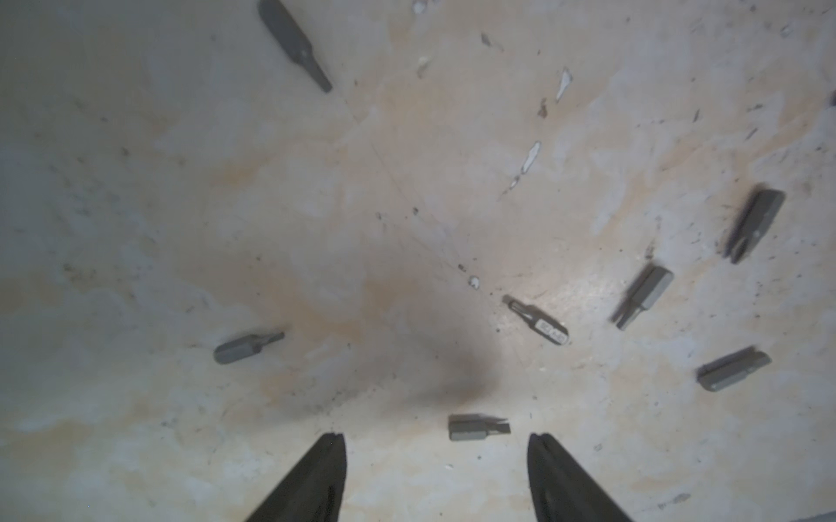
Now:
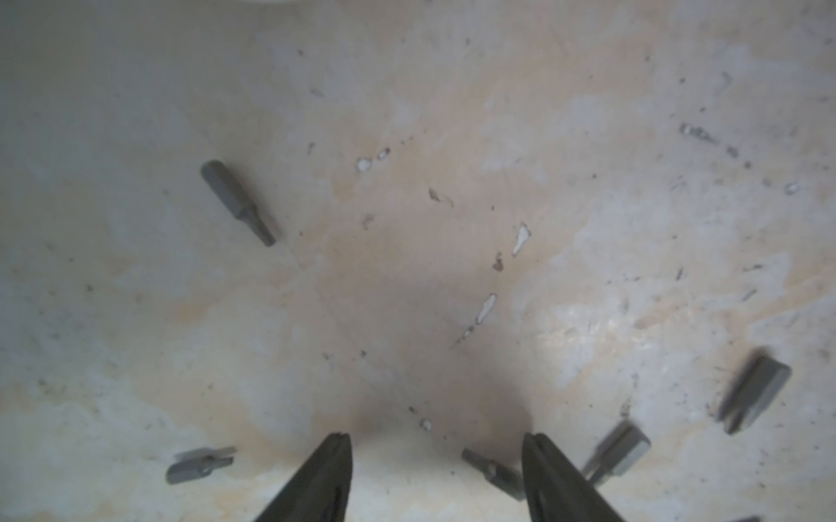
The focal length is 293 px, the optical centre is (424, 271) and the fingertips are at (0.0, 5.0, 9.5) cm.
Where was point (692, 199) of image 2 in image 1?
[708, 42]
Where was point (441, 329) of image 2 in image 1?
[490, 181]
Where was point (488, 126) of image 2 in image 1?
out of view
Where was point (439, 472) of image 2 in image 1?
[485, 331]
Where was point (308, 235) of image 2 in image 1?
[363, 85]
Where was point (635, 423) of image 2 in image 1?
[658, 264]
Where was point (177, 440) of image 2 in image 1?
[222, 321]
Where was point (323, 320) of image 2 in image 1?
[377, 176]
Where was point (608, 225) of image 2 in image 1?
[639, 68]
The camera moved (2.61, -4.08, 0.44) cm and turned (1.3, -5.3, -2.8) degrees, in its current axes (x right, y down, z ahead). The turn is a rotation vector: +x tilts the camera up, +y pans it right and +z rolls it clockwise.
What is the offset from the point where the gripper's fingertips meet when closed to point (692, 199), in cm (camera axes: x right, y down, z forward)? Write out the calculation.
Match in image 1: (708, 42)
Lens distortion: small
Without the rotation = (708, 42) rotated by (-1.3, 5.3, 2.8) degrees = (772, 45)
Disparity in y = 45 - 199 = -154 px
Pixels from centre = 45 - 271 = -226 px
Depth = (focal length × move down - pixels from centre × move ahead) / disparity = (293 × (-4.08) - (-226) × 0.44) / (-154) = (-1195.44 - (-99.44)) / (-154) = -1096 / (-154) = 7.1 cm
Right of the camera = (x - centre x) × depth / focal length = (692 - 424) × 7.1 / 293 = 6.5 cm
Down from the camera = (y - centre y) × depth / focal length = (199 - 271) × 7.1 / 293 = -1.7 cm
Offset = (right, down, depth) - fingertips = (6.5, -1.7, 7.1) - (0.0, 5.0, 9.5) = (6.5, -6.7, -2.4) cm
Would the fingertips close on that exact spot? no
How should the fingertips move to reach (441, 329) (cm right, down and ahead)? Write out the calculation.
Match in image 1: (490, 181)
Lens distortion: small
Without the rotation = (490, 181) rotated by (-1.3, 5.3, 2.8) degrees = (523, 190)
Disparity in y = 190 - 329 = -139 px
Pixels from centre = 190 - 271 = -81 px
Depth = (focal length × move down - pixels from centre × move ahead) / disparity = (293 × (-4.08) - (-81) × 0.44) / (-139) = (-1195.44 - (-35.64)) / (-139) = -1159.8 / (-139) = 8.3 cm
Right of the camera = (x - centre x) × depth / focal length = (441 - 424) × 8.3 / 293 = 0.5 cm
Down from the camera = (y - centre y) × depth / focal length = (329 - 271) × 8.3 / 293 = 1.6 cm
Offset = (right, down, depth) - fingertips = (0.5, 1.6, 8.3) - (0.0, 5.0, 9.5) = (0.5, -3.4, -1.2) cm
Would the fingertips close on that exact spot? no
